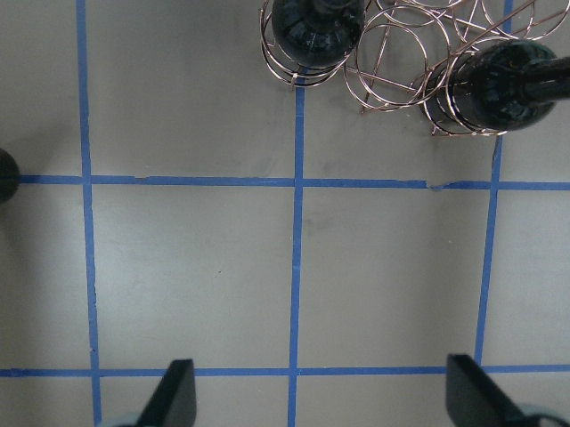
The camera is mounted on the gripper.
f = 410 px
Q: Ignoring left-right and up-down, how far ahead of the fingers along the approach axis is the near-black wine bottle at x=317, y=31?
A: 14.8 cm ahead.
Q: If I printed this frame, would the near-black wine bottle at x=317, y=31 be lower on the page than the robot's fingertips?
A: No.
